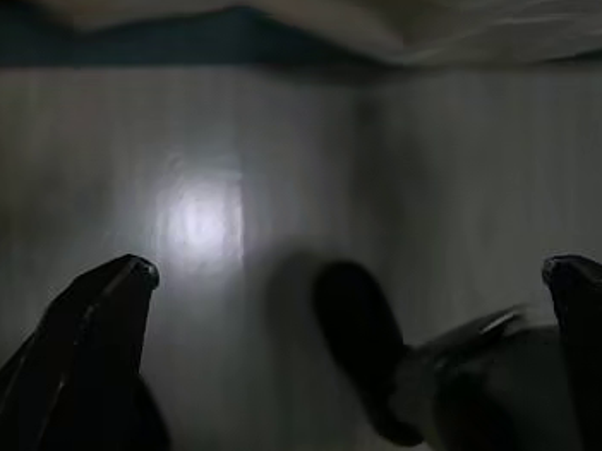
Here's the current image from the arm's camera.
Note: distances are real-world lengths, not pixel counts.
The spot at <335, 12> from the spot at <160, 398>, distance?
About 38.0 cm.
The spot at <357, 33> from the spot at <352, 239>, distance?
About 28.7 cm.
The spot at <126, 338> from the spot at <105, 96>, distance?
About 51.6 cm.
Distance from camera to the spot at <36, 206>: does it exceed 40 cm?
Yes.
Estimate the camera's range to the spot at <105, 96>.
It's 58.1 cm away.
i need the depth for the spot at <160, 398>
60.8 cm.
